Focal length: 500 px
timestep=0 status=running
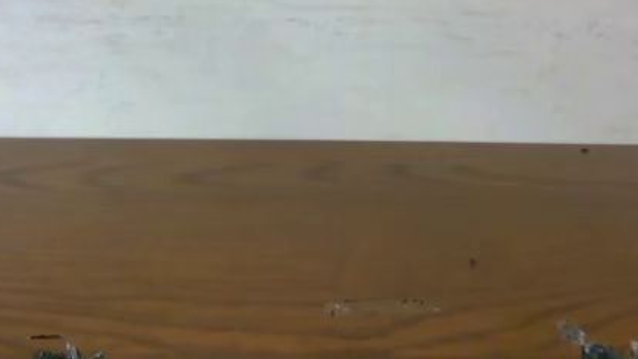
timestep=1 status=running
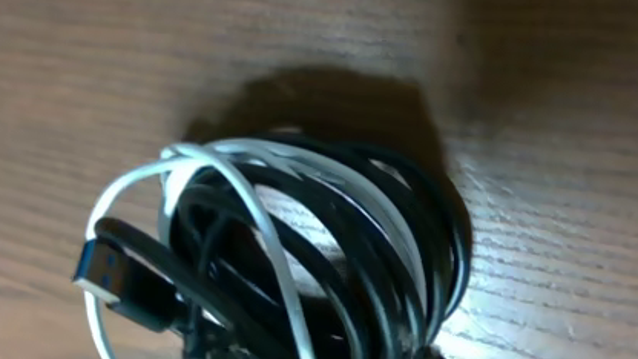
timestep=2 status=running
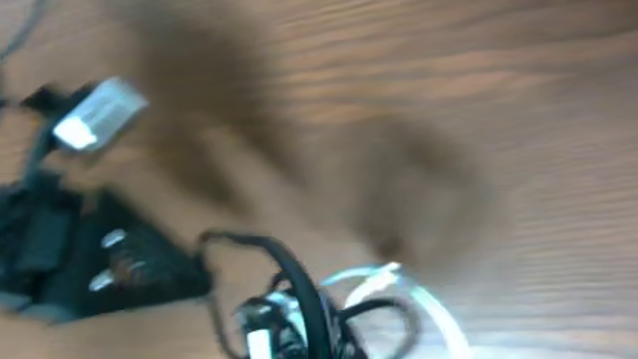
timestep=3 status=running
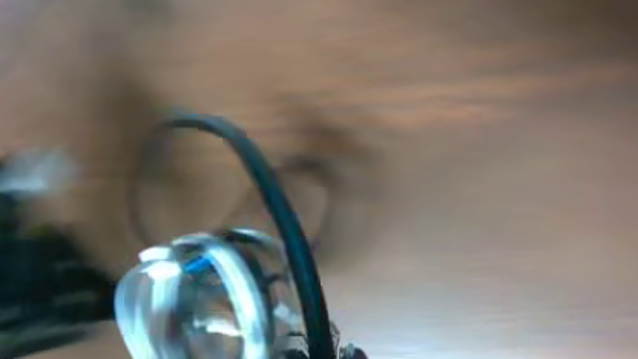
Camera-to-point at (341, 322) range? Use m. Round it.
0.36
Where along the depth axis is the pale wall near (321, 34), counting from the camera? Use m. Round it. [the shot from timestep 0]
0.57
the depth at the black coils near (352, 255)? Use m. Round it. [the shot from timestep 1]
0.11
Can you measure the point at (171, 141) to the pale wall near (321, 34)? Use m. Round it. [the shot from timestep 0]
0.22
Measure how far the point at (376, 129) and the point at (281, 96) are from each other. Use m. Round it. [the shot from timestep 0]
0.12
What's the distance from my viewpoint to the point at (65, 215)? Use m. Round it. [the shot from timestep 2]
0.23
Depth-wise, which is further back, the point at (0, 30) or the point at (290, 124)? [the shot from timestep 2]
point at (0, 30)
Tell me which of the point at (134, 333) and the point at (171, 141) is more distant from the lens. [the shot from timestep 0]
point at (171, 141)
